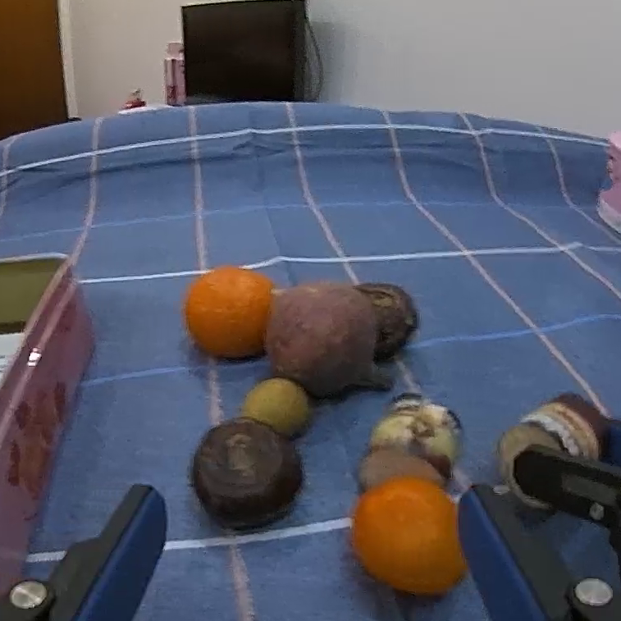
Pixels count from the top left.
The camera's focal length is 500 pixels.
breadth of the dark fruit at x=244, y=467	0.038 m
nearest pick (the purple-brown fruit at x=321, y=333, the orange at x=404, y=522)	the orange
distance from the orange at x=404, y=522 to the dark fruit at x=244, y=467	0.056 m
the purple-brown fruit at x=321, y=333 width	0.045 m
